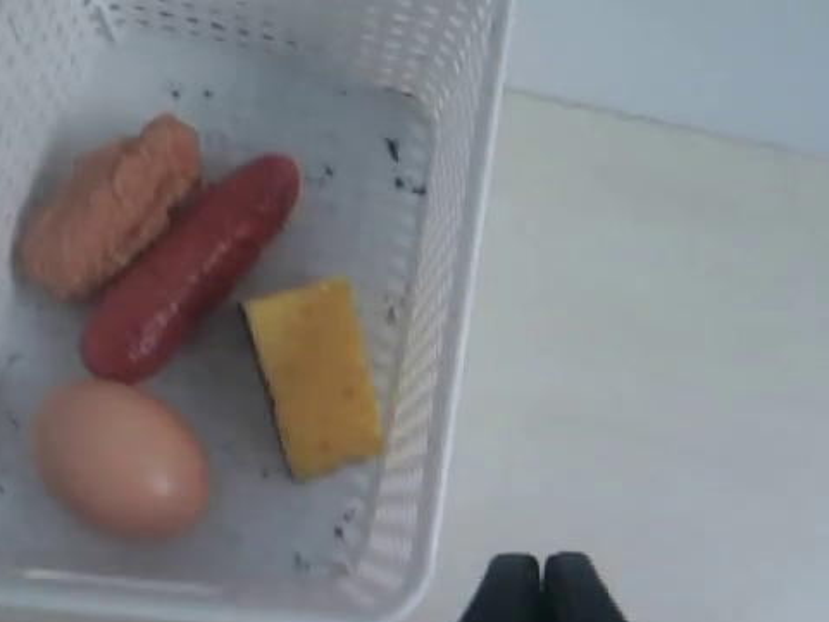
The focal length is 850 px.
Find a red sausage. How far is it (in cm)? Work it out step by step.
Location: (192, 267)
Opposite edges: (94, 372), (290, 159)
Span in the image = sqrt((290 - 94)^2 + (372 - 159)^2) = 289 px
Physical span: about 9.4 cm
Depth = focal length * physical span / span in the image = 850 * 9.4 / 289 = 27.6 cm
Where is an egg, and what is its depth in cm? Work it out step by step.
Location: (119, 457)
Opposite edges: (37, 418), (206, 503)
Span in the image = sqrt((206 - 37)^2 + (503 - 418)^2) = 189 px
Physical span: about 5.4 cm
Depth = focal length * physical span / span in the image = 850 * 5.4 / 189 = 24.3 cm
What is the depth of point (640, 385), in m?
0.342
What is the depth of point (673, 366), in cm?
34.7
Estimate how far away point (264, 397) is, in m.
0.296
